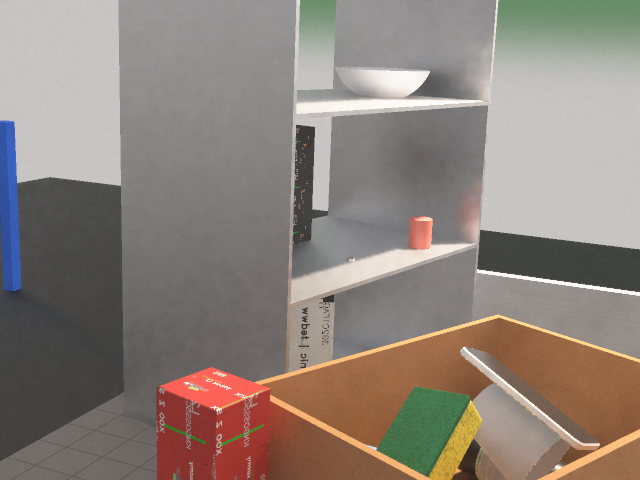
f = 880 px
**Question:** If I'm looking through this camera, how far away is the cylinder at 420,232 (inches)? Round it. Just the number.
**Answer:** 49

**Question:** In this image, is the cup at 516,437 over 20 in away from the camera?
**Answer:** yes

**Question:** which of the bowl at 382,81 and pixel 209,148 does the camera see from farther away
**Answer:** bowl at 382,81

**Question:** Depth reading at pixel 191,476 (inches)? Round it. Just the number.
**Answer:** 30

